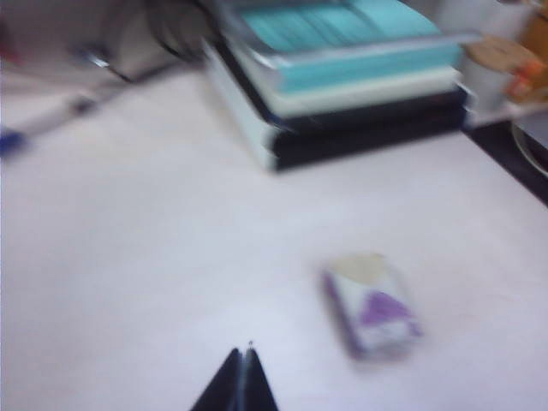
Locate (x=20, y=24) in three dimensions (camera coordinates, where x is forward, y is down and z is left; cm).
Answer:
(47.7, -22.5, 32.2)

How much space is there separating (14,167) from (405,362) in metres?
0.40

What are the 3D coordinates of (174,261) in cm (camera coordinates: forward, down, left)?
(33.3, 4.7, 9.2)

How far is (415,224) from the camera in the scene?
39.9 cm

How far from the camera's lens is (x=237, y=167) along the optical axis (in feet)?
1.39

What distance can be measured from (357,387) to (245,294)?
0.11 metres

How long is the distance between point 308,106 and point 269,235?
0.15m

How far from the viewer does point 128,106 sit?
47.1 cm

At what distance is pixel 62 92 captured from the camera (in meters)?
0.47

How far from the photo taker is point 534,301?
0.35m

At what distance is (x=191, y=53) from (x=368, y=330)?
0.45m

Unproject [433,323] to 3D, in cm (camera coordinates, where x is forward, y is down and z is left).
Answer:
(32.6, 9.8, -12.7)

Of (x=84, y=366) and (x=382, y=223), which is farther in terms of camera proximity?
(x=382, y=223)

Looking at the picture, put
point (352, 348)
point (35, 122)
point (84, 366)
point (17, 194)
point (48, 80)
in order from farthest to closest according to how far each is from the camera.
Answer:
point (48, 80) → point (35, 122) → point (17, 194) → point (352, 348) → point (84, 366)

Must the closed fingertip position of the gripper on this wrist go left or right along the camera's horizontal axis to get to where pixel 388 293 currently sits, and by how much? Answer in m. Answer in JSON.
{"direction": "right", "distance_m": 0.093}

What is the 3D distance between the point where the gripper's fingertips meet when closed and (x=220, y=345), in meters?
0.21

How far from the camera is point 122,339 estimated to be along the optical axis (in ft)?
0.93

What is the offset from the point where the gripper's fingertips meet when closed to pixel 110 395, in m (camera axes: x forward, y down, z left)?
(0.164, 0.087, 0.104)

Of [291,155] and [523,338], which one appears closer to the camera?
[523,338]

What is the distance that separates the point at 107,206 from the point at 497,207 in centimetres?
40.8

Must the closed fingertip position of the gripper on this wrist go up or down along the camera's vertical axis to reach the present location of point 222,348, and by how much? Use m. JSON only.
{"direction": "down", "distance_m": 0.067}

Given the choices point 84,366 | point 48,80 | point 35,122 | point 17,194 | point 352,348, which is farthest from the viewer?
point 48,80

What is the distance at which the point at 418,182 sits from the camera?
0.44 m

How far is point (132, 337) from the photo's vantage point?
28.6cm

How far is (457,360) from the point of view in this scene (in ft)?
1.01

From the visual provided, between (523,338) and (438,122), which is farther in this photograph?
(438,122)

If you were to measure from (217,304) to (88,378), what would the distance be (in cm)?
10.0
